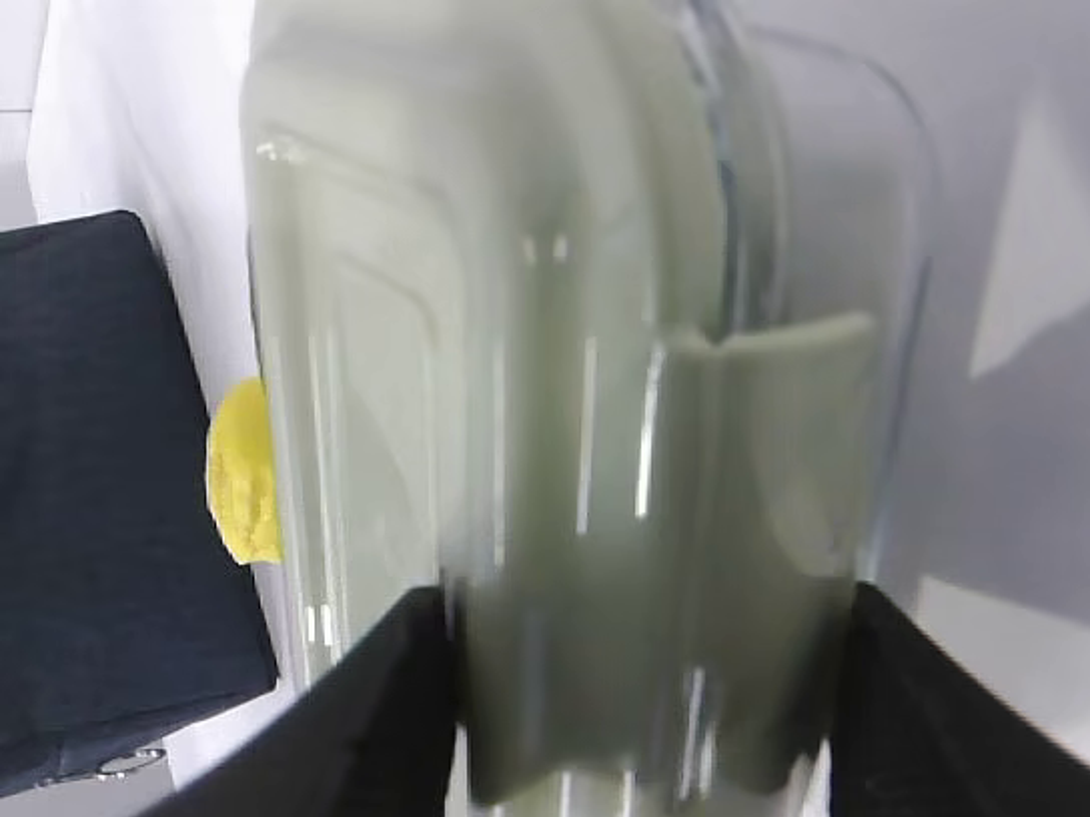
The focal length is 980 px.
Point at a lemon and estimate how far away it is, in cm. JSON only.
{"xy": [243, 479], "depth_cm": 26.8}
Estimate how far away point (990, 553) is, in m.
0.123
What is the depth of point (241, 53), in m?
0.314
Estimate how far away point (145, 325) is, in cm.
44.2
